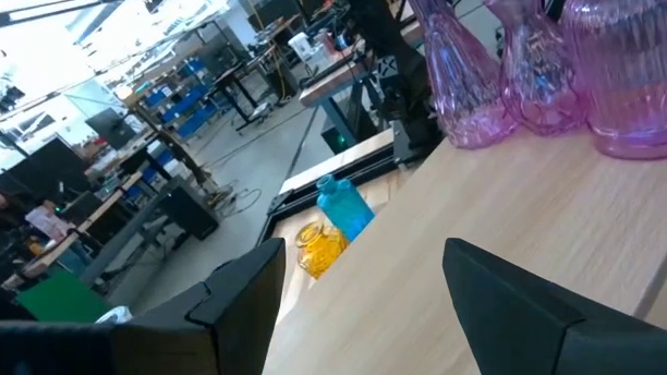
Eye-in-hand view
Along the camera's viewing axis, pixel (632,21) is 0.167 metres out.
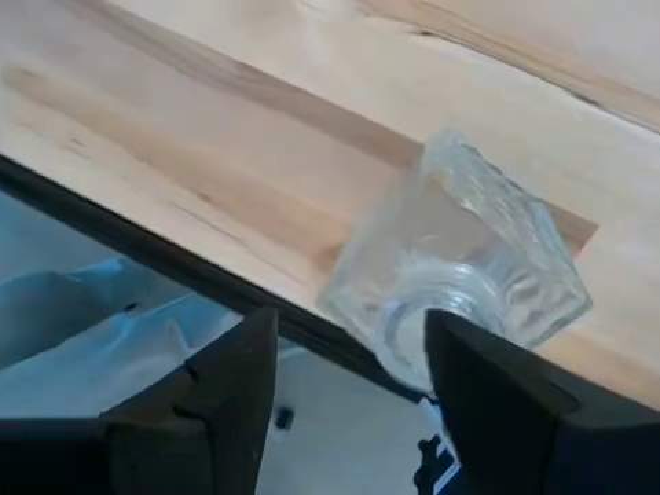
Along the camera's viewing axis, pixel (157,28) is 0.179 metres out.
